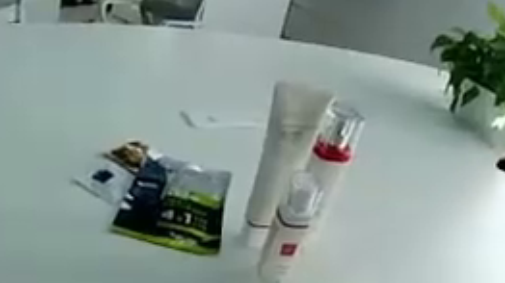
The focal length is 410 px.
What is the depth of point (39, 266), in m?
0.349
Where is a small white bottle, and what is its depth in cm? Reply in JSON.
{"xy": [286, 235], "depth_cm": 36.1}
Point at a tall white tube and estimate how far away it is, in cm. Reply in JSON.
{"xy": [274, 153], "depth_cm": 37.6}
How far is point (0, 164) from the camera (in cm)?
45.8
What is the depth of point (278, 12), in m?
3.070
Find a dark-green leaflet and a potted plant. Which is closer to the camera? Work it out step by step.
Dark-green leaflet: at (170, 203), depth ~ 46.8 cm
Potted plant: at (496, 60), depth ~ 89.7 cm
Depths: 46.8 < 89.7
Closer to the camera: dark-green leaflet
